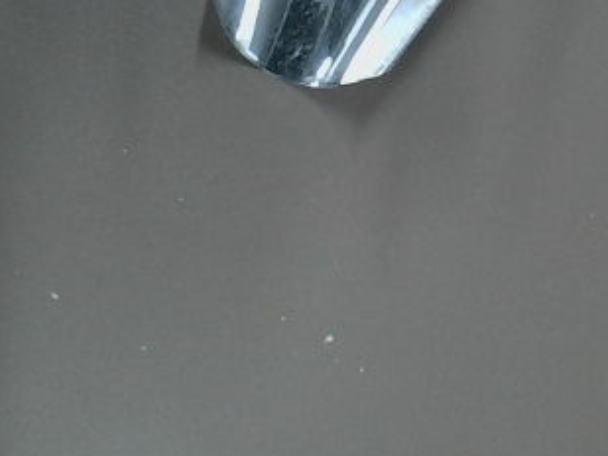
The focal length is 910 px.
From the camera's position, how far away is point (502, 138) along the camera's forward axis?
355 millimetres

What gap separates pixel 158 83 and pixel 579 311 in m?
0.184

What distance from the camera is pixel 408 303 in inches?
13.74

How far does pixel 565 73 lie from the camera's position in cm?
36.0

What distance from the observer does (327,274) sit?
13.51 inches

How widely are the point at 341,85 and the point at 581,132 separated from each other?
0.096 metres

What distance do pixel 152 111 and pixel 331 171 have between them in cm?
7.0

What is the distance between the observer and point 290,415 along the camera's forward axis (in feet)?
1.118

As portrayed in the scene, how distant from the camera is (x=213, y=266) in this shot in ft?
1.099

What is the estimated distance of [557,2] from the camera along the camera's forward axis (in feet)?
1.178

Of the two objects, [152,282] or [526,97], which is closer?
[152,282]

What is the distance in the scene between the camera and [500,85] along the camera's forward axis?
13.98 inches

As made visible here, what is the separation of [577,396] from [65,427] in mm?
198

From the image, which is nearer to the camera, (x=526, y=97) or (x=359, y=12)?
(x=359, y=12)

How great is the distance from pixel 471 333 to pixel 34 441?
6.69 inches

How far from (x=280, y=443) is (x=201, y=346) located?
0.048 meters

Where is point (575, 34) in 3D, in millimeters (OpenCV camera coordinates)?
(103, -73, 360)

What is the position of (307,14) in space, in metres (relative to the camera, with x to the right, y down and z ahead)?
(0.001, -0.075, 0.327)

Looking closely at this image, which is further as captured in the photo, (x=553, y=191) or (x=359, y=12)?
(x=553, y=191)

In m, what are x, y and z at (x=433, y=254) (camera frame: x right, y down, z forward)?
(0.049, 0.010, 0.351)

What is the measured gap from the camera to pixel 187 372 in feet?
1.094
